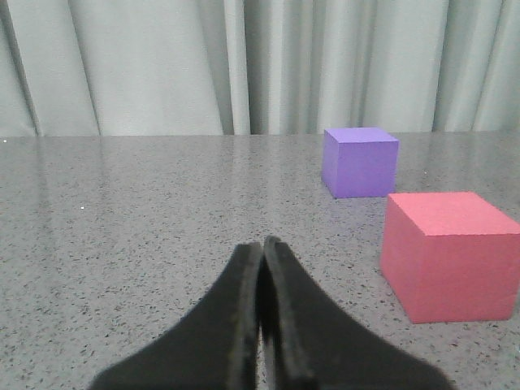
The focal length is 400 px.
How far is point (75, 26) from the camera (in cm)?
60.0
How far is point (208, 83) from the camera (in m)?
0.636
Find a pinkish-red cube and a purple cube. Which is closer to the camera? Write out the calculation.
Pinkish-red cube: at (450, 256), depth ≈ 22.3 cm
Purple cube: at (360, 154), depth ≈ 39.5 cm
Depths: 22.3 < 39.5
Answer: pinkish-red cube
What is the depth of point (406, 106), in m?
0.666
